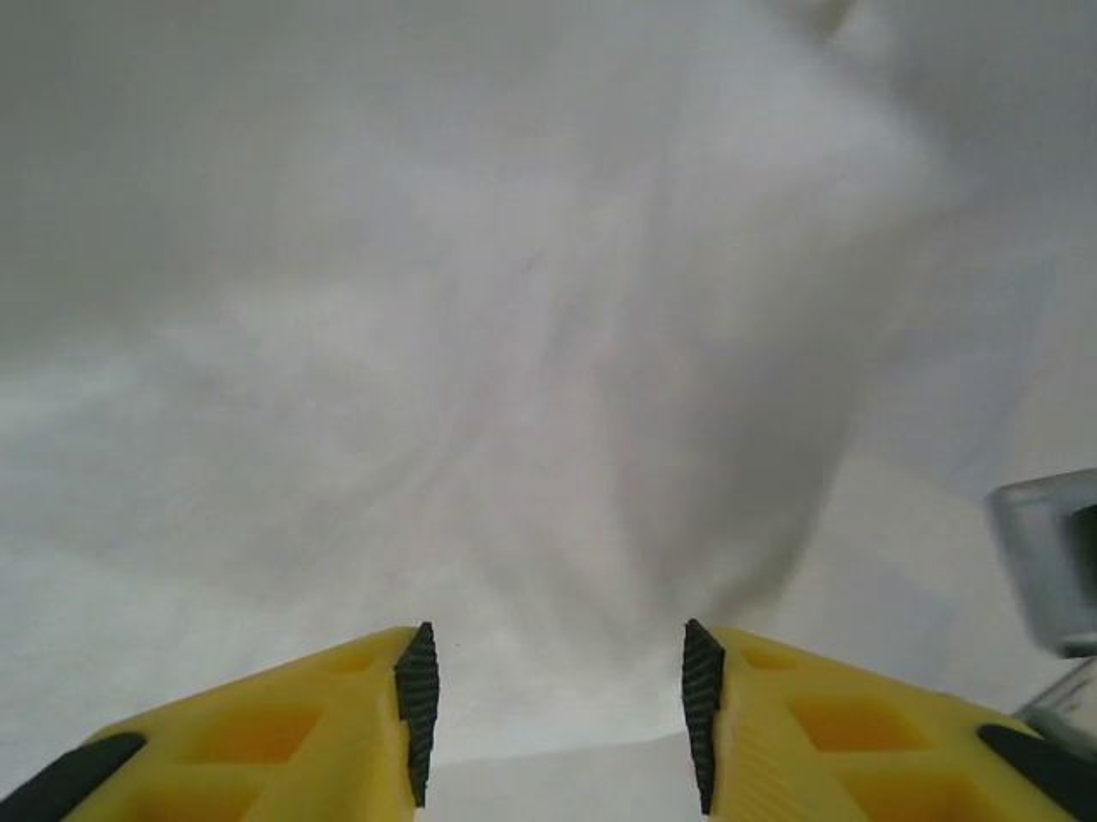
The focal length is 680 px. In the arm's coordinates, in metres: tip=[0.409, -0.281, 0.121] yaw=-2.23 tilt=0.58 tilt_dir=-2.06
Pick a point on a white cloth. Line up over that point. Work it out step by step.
White cloth: at (515, 341)
Going straight down, the gripper lands at: (358, 446)
Gap right in the image ≈ 0.045 m
Gap up in the image ≈ 0.021 m
Image right, in the arm's axes = (cos(yaw), sin(yaw)) = (cos(-2.23), sin(-2.23)) = (-0.612, -0.790)
Image up, in the arm's axes = (-sin(yaw), cos(yaw)) = (0.790, -0.612)
Move = gap right × image right + gap up × image up = 0.045 × (-0.612, -0.790) + 0.021 × (0.790, -0.612) = (-0.011, -0.048) m
Goal = tip + move = (0.409, -0.281) + (-0.011, -0.048) = (0.398, -0.329) m
Length of the move = √((-0.011)² + (-0.048)²) = 0.049 m
Lined up to begin with (within 0.02 m)? 0.049 ≥ 0.02, so no
